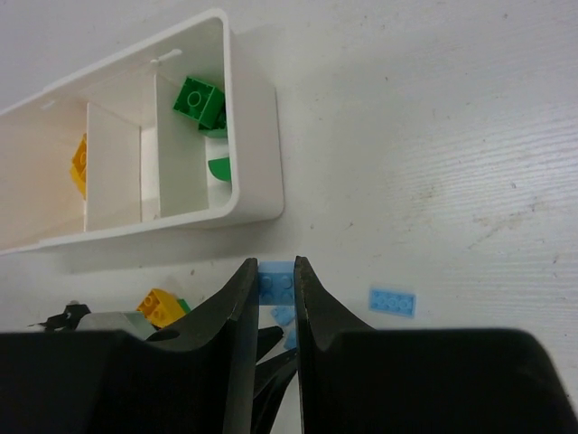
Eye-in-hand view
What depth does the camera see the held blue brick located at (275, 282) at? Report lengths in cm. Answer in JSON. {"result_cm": 14.0}
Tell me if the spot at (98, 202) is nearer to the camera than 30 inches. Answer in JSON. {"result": true}
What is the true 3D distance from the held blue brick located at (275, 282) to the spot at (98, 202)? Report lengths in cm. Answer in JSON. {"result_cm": 25.1}
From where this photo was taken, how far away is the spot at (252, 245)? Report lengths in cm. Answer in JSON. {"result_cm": 31.4}
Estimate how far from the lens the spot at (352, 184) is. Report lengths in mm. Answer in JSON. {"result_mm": 281}
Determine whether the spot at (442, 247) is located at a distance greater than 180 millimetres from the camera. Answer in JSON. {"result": true}
